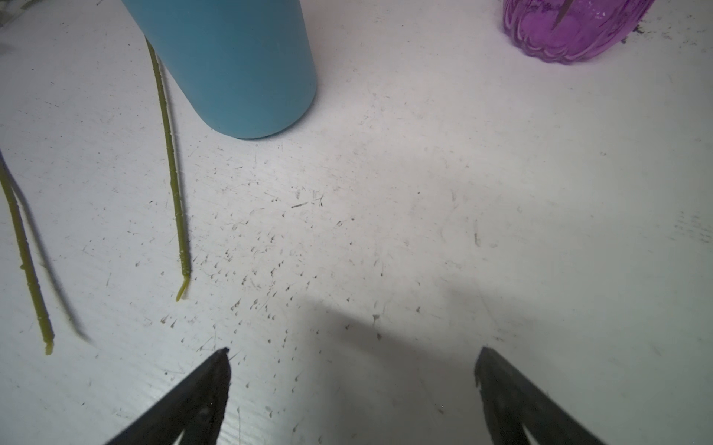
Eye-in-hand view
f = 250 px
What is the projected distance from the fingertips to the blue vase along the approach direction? It's 4.1 inches.
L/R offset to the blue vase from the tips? Estimate: 2.6 inches left.
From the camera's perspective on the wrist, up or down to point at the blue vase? Up in the wrist-cam view.
